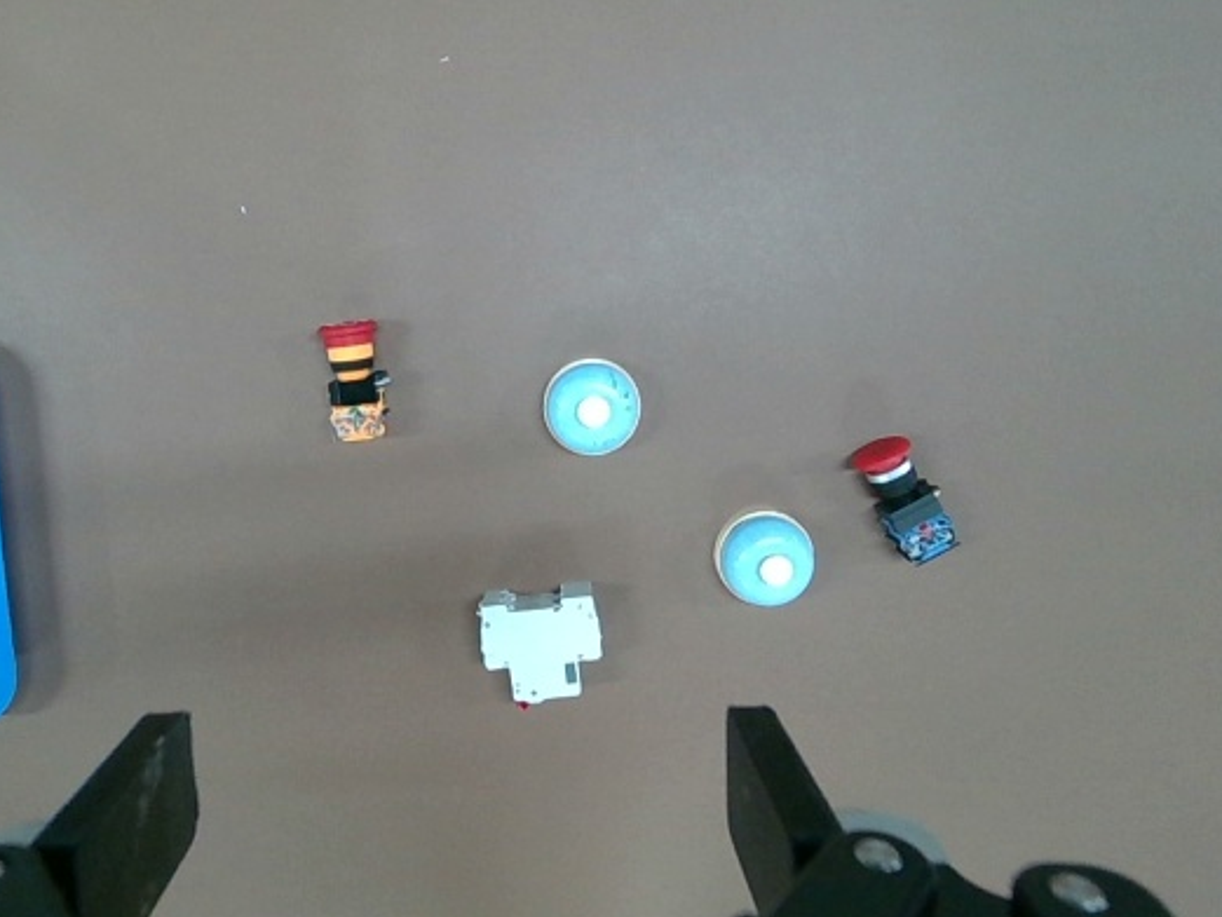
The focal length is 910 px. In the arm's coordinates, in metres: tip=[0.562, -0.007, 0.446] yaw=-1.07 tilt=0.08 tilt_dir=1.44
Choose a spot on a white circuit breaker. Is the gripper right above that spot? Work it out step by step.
White circuit breaker: at (542, 636)
Going straight down, the gripper lands at: (540, 438)
Gap right in the picture ≈ 0.001 m
Gap up in the picture ≈ -0.126 m
Picture right, in the arm's axes = (cos(yaw), sin(yaw)) = (cos(-1.07), sin(-1.07)) = (0.480, -0.877)
Picture up, in the arm's axes = (-sin(yaw), cos(yaw)) = (0.877, 0.480)
Move = gap right × picture right + gap up × picture up = 0.001 × (0.480, -0.877) + (-0.126) × (0.877, 0.480) = (-0.110, -0.061) m
Target = tip + move = (0.562, -0.007) + (-0.110, -0.061) = (0.452, -0.068) m
Length of the move = √((-0.110)² + (-0.061)²) = 0.126 m
Lined up (within 0.02 m)? 0.126 ≥ 0.02, so no
